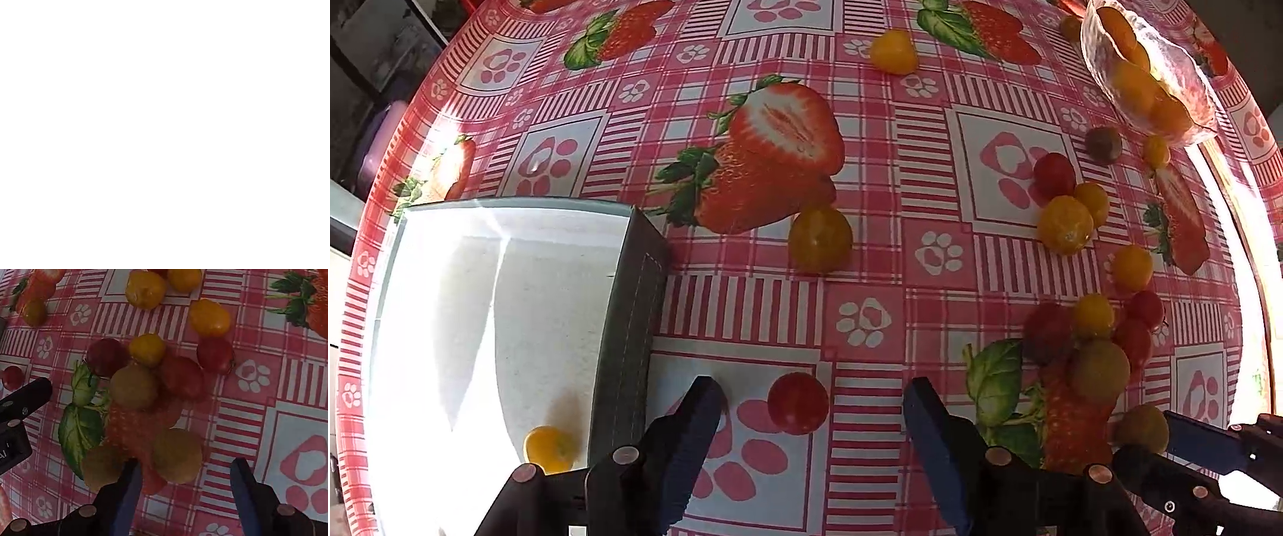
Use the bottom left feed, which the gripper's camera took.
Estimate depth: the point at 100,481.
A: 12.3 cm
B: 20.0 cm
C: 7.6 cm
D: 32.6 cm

A

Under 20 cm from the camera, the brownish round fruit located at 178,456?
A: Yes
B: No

A

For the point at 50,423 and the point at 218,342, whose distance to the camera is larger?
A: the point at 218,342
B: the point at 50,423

B

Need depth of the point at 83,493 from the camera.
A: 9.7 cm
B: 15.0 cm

B

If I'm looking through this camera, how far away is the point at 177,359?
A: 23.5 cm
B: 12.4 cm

B

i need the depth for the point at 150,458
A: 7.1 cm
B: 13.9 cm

B

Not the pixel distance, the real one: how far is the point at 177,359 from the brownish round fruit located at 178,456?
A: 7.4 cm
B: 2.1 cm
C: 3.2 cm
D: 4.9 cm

D

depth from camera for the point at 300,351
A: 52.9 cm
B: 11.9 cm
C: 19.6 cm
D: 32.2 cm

B

